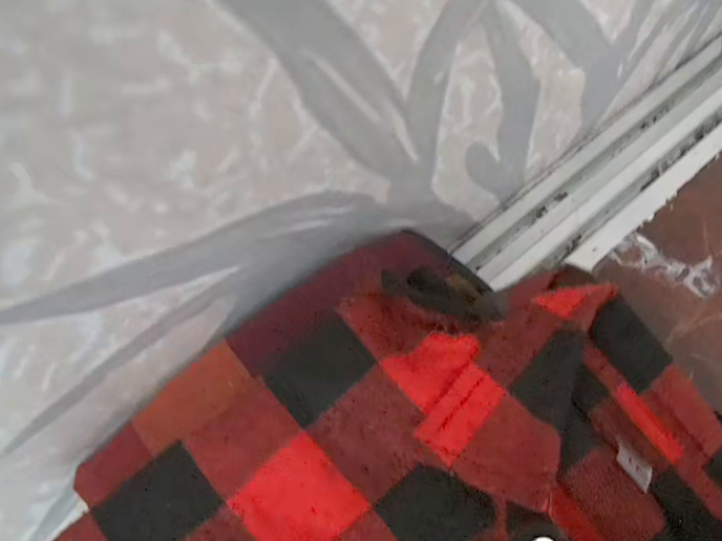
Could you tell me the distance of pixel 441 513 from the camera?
0.26 m

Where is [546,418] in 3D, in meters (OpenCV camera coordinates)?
(0.073, 0.055, 0.268)

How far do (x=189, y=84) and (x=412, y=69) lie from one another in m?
0.10

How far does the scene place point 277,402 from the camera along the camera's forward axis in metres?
0.29

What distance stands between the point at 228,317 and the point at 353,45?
130 millimetres

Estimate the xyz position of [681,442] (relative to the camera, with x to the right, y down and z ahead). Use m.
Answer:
(0.132, 0.066, 0.267)

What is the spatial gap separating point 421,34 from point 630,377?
0.521 ft

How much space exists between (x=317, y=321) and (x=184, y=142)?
0.254 ft

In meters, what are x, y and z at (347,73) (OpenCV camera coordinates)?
(-0.001, -0.070, 0.300)

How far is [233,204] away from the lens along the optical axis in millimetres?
308

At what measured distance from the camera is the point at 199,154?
282 millimetres

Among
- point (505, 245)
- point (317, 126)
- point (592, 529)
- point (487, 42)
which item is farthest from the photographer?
point (505, 245)

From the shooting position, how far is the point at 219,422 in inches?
11.53

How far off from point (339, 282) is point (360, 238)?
0.05 meters

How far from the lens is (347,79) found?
301mm

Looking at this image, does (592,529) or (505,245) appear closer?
(592,529)

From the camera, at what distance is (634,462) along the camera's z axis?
0.27 m

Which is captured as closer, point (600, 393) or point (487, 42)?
point (600, 393)

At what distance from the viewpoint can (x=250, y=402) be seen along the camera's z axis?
0.962ft

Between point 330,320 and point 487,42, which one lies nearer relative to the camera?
point 330,320

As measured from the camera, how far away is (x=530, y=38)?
35.4 centimetres

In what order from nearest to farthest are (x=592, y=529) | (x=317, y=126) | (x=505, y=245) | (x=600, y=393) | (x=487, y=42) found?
(x=592, y=529), (x=600, y=393), (x=317, y=126), (x=487, y=42), (x=505, y=245)

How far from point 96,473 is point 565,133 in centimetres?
30.5
